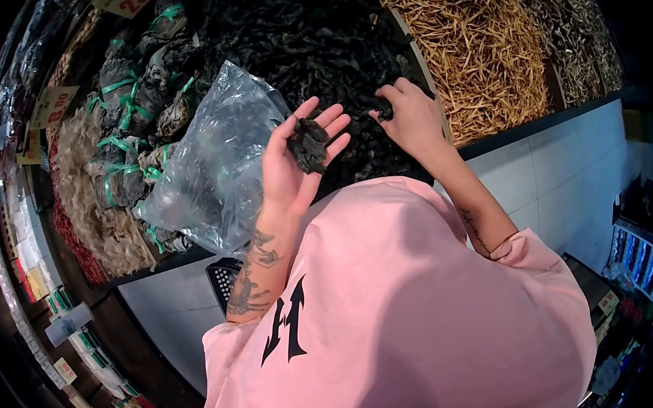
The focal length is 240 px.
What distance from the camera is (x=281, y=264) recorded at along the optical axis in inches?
12.26

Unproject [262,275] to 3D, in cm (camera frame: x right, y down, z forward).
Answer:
(-9.0, 10.1, 31.2)

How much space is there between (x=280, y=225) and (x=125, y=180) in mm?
417

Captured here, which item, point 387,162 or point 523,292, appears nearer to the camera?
point 523,292

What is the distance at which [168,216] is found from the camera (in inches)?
16.42

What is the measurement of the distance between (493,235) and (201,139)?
475mm

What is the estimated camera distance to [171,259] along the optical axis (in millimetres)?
552

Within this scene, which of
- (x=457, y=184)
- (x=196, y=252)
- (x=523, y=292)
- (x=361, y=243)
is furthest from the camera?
(x=196, y=252)

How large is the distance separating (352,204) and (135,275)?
75.4 centimetres

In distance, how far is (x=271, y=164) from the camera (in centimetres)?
25.4

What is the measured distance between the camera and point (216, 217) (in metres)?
0.439

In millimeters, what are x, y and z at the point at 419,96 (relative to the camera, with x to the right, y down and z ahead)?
(129, -148, 282)

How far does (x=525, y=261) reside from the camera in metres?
0.211

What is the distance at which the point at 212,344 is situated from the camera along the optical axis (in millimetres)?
277

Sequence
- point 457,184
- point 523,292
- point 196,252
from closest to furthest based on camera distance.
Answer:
point 523,292 → point 457,184 → point 196,252

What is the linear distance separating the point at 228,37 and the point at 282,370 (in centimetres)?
50.5

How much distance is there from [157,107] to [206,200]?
21.4 cm

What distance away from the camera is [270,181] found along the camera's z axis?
25.9 centimetres

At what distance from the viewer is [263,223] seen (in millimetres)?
283

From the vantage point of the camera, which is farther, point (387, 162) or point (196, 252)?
point (196, 252)

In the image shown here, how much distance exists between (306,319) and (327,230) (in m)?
0.135

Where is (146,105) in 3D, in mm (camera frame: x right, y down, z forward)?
(-325, -182, 305)

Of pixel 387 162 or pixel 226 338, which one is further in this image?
pixel 387 162
